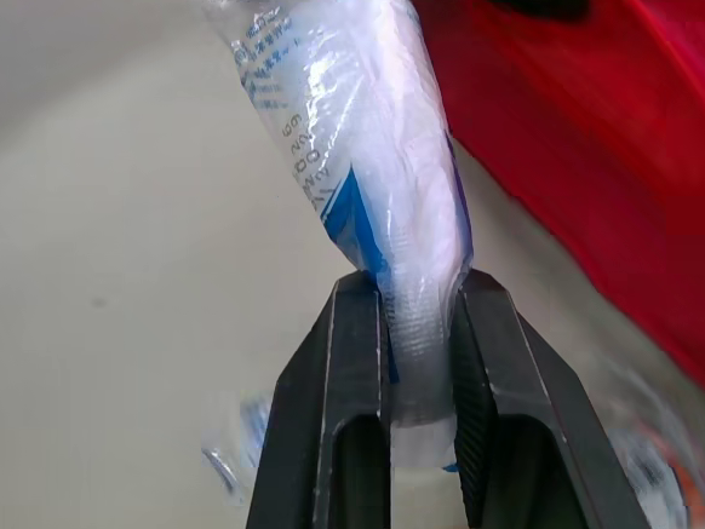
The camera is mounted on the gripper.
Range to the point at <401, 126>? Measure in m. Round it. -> 0.09 m
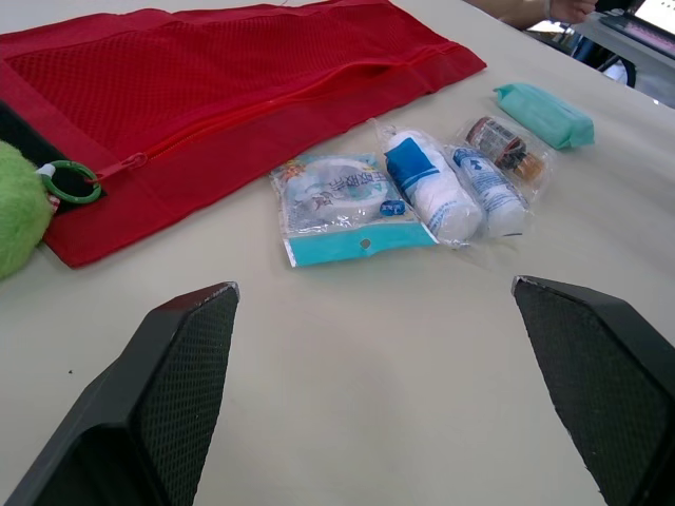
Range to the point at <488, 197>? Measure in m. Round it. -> 0.25 m
